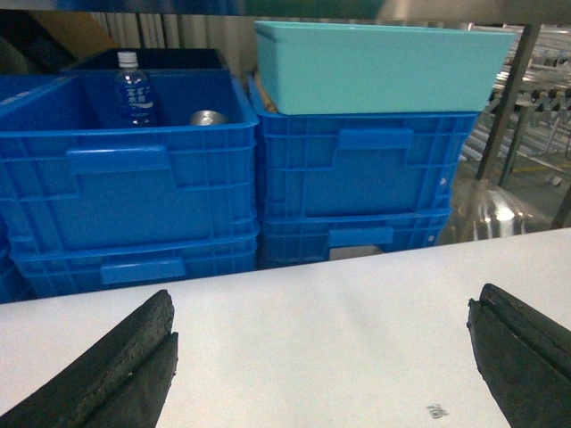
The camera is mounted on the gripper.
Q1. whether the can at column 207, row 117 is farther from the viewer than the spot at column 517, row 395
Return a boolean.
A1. True

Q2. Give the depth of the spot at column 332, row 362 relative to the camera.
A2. Approximately 0.383 meters.

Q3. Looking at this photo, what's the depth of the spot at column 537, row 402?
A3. Approximately 0.076 meters.

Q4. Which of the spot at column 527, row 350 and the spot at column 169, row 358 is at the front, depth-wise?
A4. The spot at column 527, row 350.

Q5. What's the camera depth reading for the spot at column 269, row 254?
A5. Approximately 0.572 meters.

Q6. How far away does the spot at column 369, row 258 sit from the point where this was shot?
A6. Approximately 0.549 meters.

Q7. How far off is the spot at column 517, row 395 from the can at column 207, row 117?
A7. Approximately 0.604 meters.

